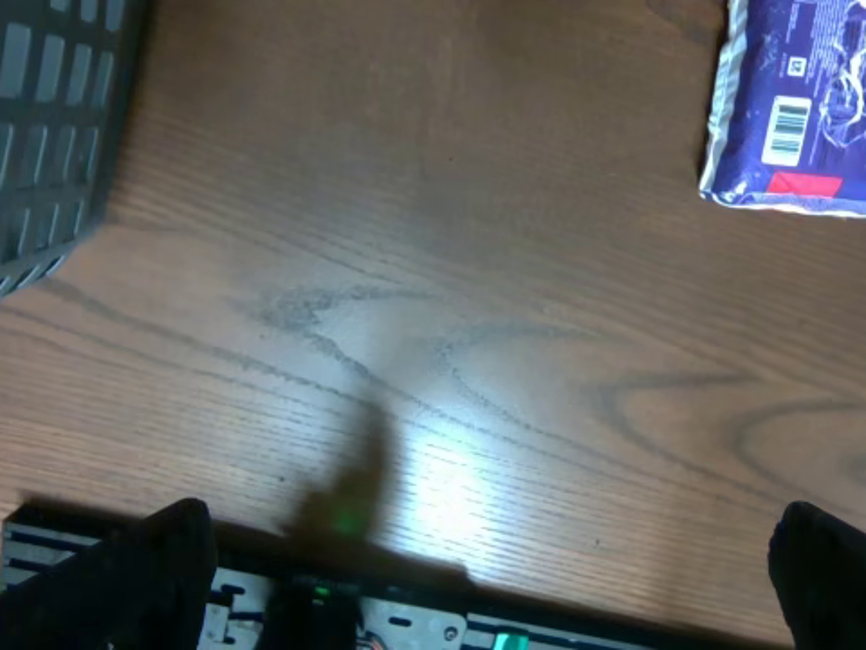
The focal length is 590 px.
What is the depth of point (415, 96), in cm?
33.2
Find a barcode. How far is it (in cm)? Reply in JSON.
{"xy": [792, 107], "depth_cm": 29.2}
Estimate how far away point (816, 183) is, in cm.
29.9
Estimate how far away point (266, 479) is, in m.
0.383
